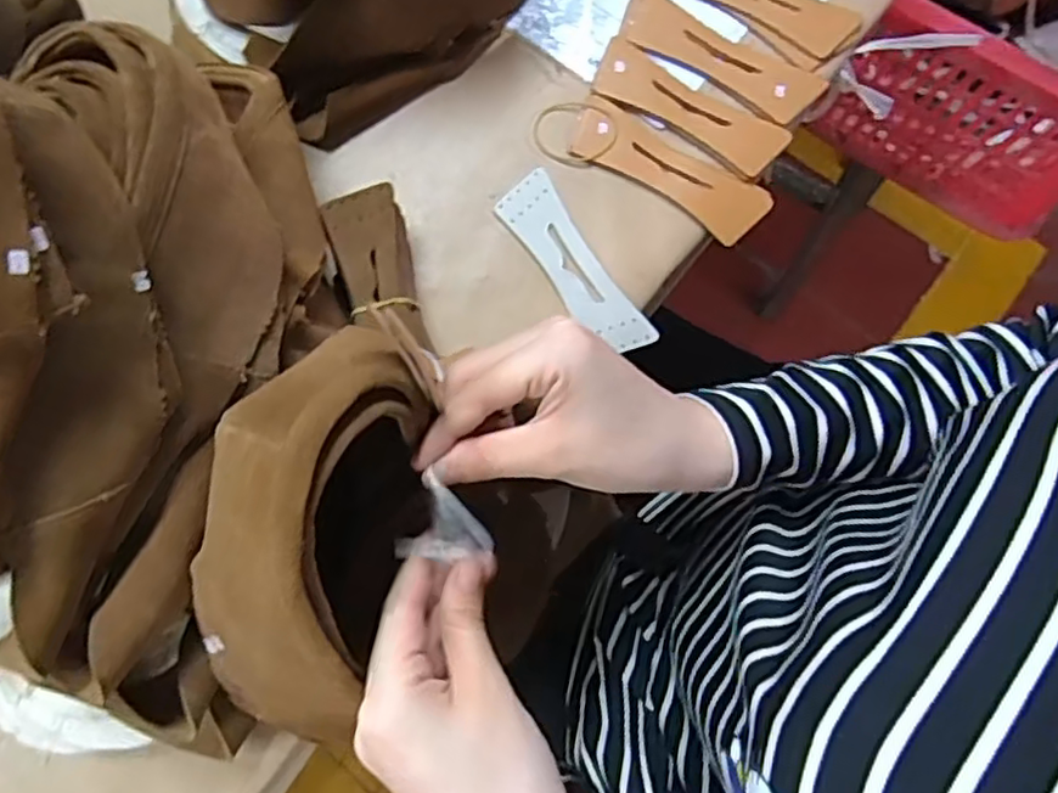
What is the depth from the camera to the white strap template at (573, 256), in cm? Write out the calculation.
Edge pixels: (515, 186), (631, 351)
True span across the line of sight ≈ 12.2 cm
Span in pixels = √((631 - 515)² + (351 - 186)²) = 202 px
Focal length ≈ 770 px
Depth = focal length × true span / span in pixels = 770 × 12.2 / 202 = 46.5 cm
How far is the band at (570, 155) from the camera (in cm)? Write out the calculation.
Edge pixels: (531, 132), (617, 132)
True span across the line of sight ≈ 5.5 cm
Span in pixels = 617 - 531 = 86 px
Depth = focal length × true span / span in pixels = 770 × 5.5 / 86 = 49.2 cm
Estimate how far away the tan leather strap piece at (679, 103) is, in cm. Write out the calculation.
Edge pixels: (600, 63), (774, 160)
True span across the line of sight ≈ 12.8 cm
Span in pixels = √((774 - 600)² + (160 - 63)²) = 199 px
Depth = focal length × true span / span in pixels = 770 × 12.8 / 199 = 49.5 cm
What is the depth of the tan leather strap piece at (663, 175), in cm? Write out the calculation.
Edge pixels: (576, 122), (756, 224)
True span across the line of sight ≈ 12.9 cm
Span in pixels = √((756 - 576)² + (224 - 122)²) = 207 px
Depth = focal length × true span / span in pixels = 770 × 12.9 / 207 = 48.0 cm
